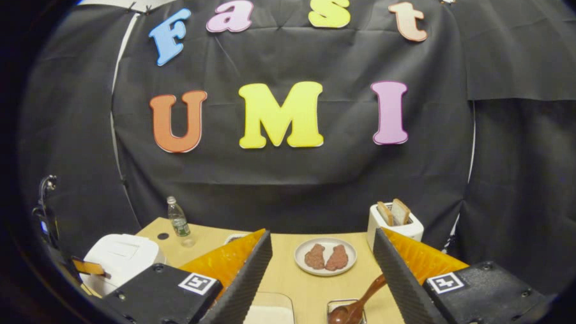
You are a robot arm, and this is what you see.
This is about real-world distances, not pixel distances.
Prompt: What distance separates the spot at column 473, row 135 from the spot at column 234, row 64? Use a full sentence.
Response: The direct distance between the spot at column 473, row 135 and the spot at column 234, row 64 works out to 122.5 cm.

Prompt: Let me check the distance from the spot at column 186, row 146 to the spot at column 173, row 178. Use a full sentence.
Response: Measured point to point, the spot at column 186, row 146 and the spot at column 173, row 178 are 19.2 cm apart.

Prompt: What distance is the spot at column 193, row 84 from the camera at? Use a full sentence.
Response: Relative to the camera, the spot at column 193, row 84 sits at a depth of 80.3 cm.

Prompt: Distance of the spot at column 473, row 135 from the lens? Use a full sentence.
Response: The scene depth at the spot at column 473, row 135 is 70.9 cm.

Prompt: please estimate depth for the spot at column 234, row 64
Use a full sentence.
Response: The spot at column 234, row 64 is at a depth of 79.5 cm.

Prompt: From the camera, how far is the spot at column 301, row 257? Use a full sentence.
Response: Relative to the camera, the spot at column 301, row 257 sits at a depth of 59.8 cm.

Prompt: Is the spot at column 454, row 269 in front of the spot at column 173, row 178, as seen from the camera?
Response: Yes.

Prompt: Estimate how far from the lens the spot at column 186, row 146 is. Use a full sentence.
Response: The distance between the lens and the spot at column 186, row 146 is 85.4 cm.

